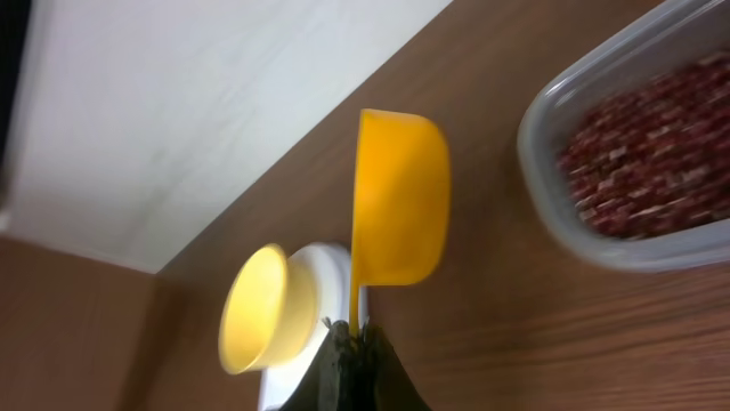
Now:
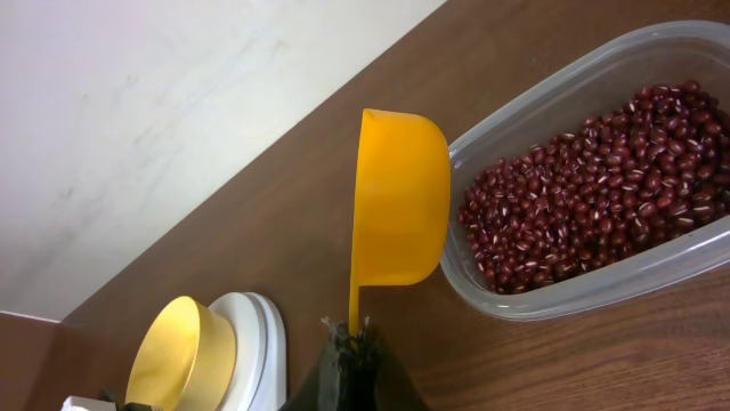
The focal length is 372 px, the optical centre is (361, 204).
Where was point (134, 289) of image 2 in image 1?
[218, 243]
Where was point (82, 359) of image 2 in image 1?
[180, 303]
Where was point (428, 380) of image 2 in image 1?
[514, 334]
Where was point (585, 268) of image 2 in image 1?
[716, 217]
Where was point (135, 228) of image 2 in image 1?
[217, 188]
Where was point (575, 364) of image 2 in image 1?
[695, 325]
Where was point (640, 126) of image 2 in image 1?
out of view
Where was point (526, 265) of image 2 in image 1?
[640, 214]
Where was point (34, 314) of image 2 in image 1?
[139, 264]
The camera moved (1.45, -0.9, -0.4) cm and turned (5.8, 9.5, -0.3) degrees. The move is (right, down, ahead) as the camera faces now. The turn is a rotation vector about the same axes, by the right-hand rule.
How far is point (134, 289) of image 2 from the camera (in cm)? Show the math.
Match in image 1: (218, 243)
Lens distortion: small
Corrected for the turn = (218, 243) rotated by (-5.8, -9.5, 0.3) degrees = (138, 286)
Disparity in x = 138 - 134 = 4 px, too small to triangulate
Depth by eye ~ 70.1 cm
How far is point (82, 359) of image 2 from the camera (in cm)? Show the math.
Match in image 1: (180, 303)
Lens distortion: small
Corrected for the turn = (180, 303) rotated by (-5.8, -9.5, 0.3) degrees = (87, 356)
Disparity in x = 87 - 82 = 5 px, too small to triangulate
Depth by eye ~ 71.4 cm
